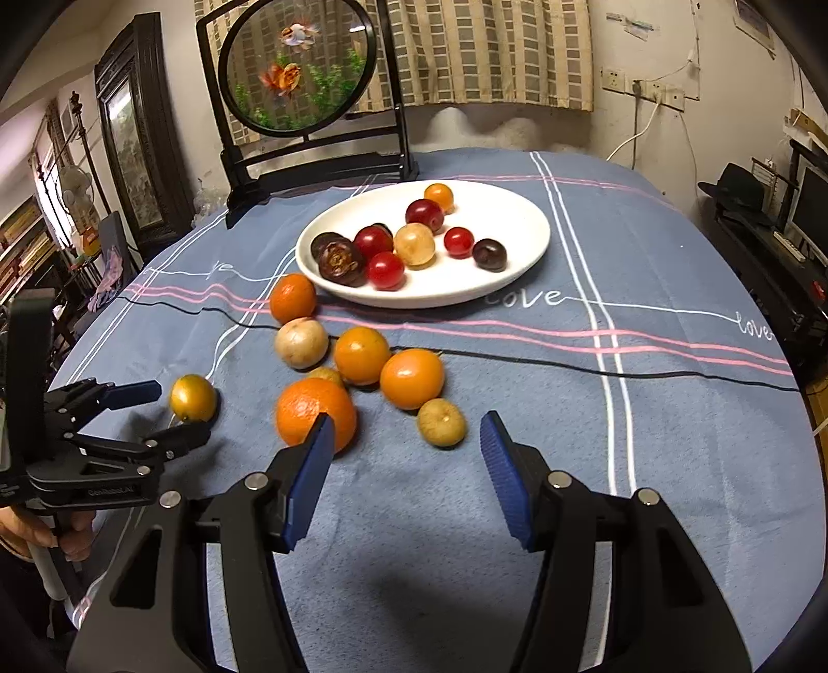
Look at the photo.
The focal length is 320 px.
A mislabeled point sits on the small pale fruit at pixel <441, 422> although it was supposed to mark the yellow-orange fruit at pixel <193, 397>. Is the mistake an offset to the right or left?
(A) left
(B) right

B

In a selfie-style mirrored version of this photo, is the yellow-orange fruit at pixel <193, 397> on the left side?
(A) no
(B) yes

A

